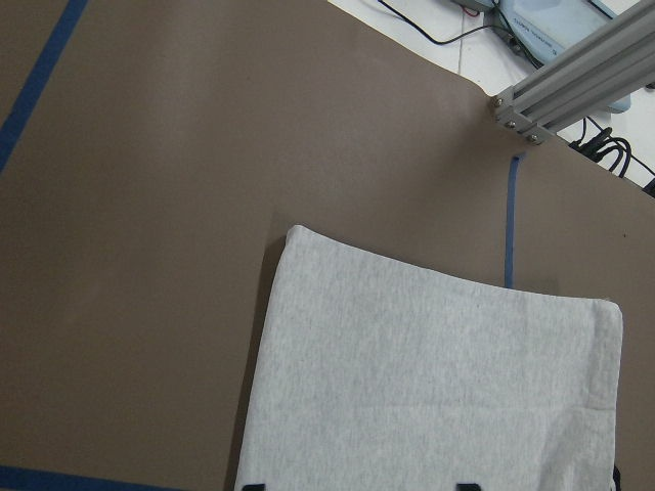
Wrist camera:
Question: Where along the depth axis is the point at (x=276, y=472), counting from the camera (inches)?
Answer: about 11.5 in

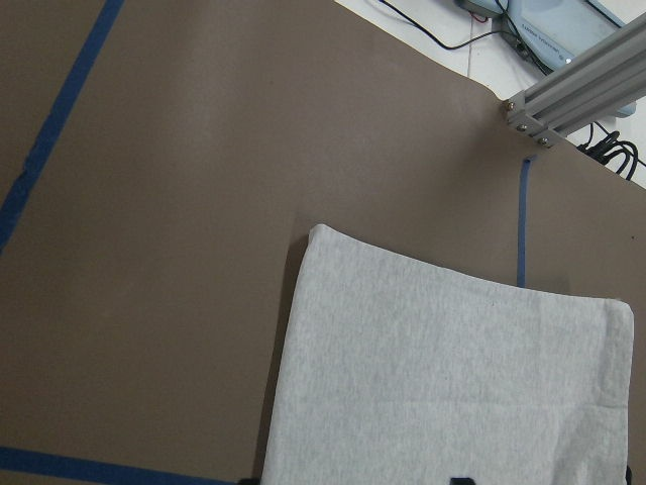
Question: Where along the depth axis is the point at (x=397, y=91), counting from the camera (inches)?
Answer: about 17.0 in

